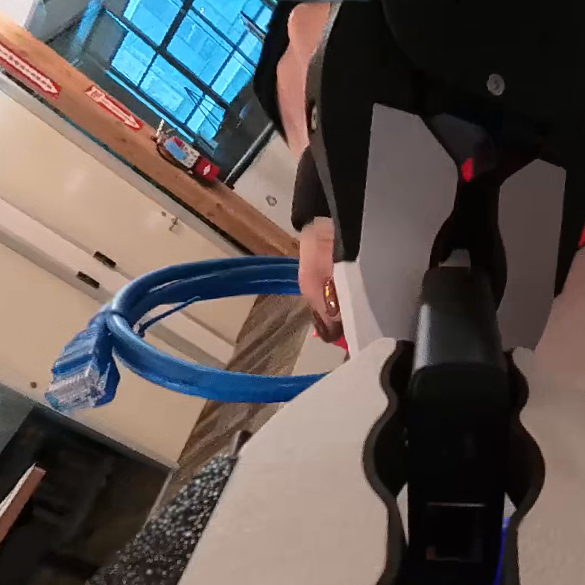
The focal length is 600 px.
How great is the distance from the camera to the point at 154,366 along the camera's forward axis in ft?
0.60

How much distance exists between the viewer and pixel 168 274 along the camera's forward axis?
21.5cm

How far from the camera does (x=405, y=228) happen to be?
0.16m

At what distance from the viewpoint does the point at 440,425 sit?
9.9 centimetres

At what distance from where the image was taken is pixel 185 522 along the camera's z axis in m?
0.08
